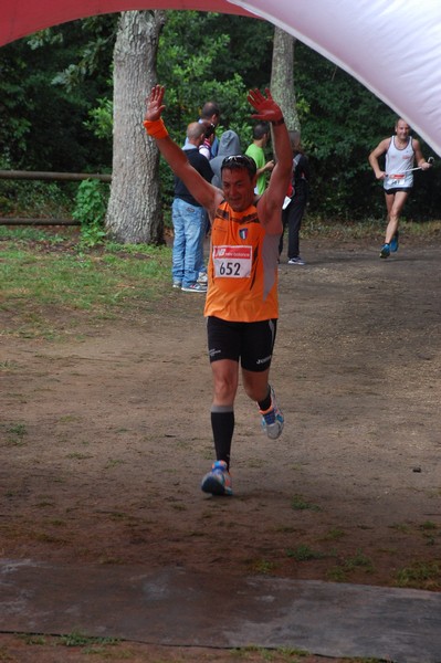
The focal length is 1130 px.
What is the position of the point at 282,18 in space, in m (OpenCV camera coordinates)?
(0.28, -1.43, 5.16)

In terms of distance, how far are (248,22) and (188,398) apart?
25554mm

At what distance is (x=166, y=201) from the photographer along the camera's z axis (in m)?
29.5

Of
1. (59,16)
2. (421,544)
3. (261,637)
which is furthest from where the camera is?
(59,16)

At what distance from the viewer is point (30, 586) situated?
530cm

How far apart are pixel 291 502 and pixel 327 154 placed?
26.2 metres

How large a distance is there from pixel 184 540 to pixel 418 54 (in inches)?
112

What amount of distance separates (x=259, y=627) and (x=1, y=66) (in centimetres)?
2572

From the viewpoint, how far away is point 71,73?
2114cm

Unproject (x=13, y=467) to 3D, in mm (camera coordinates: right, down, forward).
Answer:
(-1361, 899, 7473)

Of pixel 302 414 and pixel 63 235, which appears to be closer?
pixel 302 414

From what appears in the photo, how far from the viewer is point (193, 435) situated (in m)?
8.45

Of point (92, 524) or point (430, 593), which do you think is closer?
point (430, 593)

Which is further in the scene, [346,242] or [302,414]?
[346,242]

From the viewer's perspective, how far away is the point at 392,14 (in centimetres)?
470

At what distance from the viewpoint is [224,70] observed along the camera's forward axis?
32.8 meters

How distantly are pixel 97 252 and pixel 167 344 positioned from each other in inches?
265

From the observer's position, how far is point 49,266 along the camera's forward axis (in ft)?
54.1

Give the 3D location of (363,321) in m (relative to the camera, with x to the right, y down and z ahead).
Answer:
(1.74, -0.13, 13.88)

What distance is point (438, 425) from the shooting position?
8984 mm

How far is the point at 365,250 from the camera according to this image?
2314 cm

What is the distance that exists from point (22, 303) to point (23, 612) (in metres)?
8.91

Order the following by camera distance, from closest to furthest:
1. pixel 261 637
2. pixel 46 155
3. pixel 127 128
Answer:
pixel 261 637
pixel 127 128
pixel 46 155
